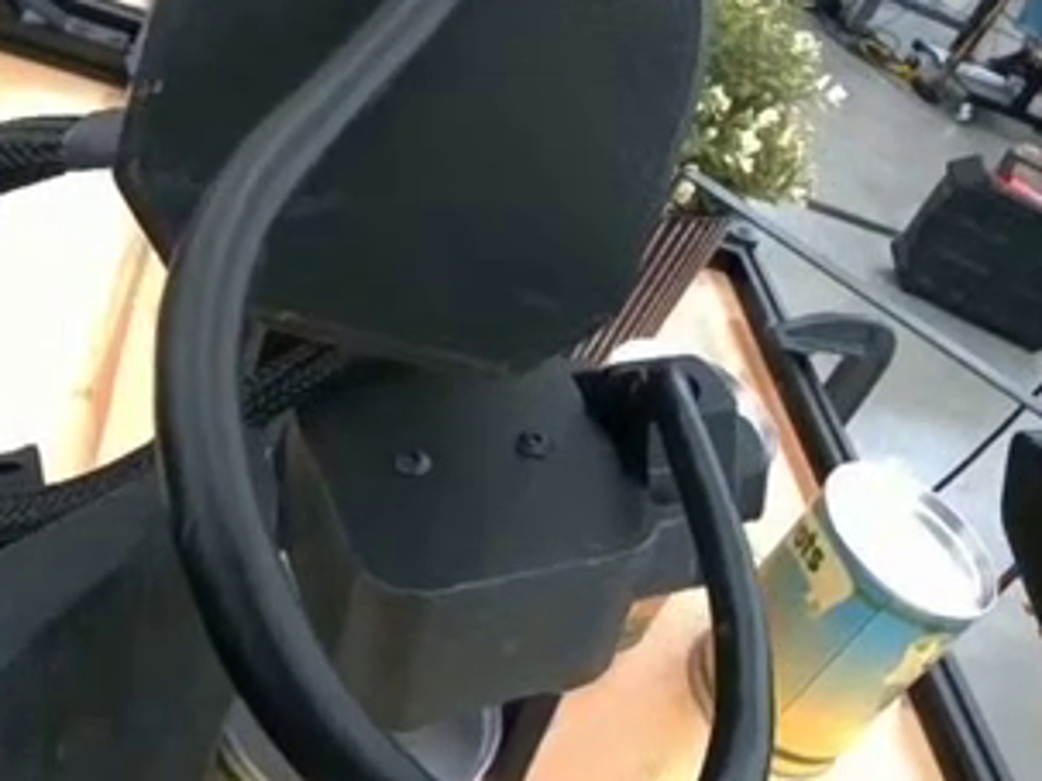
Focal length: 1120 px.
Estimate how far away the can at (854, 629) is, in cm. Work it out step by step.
True size ≈ 6.1 cm
Opposite edges: (775, 550), (909, 684)
Apparent size = √((909 - 775)² + (684 - 550)²) = 190 px
Distance = focal length · true size / apparent size = 1120 · 6.1 / 190 = 36.0 cm
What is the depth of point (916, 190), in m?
3.731
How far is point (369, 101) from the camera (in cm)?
10.5
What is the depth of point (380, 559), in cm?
15.2
